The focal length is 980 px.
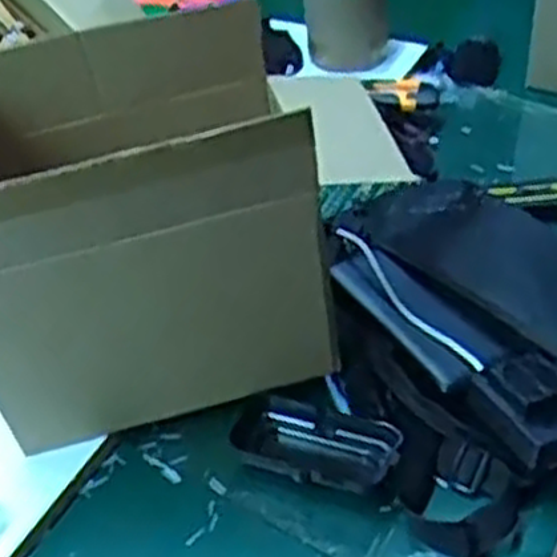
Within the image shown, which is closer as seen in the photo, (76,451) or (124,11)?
(76,451)

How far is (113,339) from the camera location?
609mm

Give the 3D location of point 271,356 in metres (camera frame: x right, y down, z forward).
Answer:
(-0.004, 0.052, 0.644)

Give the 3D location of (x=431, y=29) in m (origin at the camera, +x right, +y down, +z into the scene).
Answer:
(0.204, -0.331, 1.326)

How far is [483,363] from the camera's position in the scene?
648 millimetres

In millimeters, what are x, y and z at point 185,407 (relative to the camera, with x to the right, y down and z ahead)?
(-63, 88, 660)

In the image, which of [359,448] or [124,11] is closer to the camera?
[359,448]

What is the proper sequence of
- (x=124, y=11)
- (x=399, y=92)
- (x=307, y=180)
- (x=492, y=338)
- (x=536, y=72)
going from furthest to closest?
1. (x=536, y=72)
2. (x=399, y=92)
3. (x=124, y=11)
4. (x=492, y=338)
5. (x=307, y=180)

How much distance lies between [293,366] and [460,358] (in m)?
0.115

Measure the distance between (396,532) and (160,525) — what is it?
0.152 metres

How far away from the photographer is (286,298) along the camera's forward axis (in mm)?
614

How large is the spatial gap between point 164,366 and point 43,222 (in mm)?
153

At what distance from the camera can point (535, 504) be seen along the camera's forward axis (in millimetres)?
605

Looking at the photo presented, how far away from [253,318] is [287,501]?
0.121 meters

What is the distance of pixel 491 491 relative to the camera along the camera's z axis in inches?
24.13

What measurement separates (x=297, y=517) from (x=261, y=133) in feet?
0.825

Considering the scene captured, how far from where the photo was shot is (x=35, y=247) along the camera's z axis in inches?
20.99

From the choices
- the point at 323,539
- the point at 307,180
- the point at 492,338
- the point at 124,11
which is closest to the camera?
the point at 307,180

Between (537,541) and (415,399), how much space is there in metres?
0.114

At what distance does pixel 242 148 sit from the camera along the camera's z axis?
52.1cm

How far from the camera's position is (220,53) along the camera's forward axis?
2.022ft

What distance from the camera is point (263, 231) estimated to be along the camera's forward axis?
0.570 meters
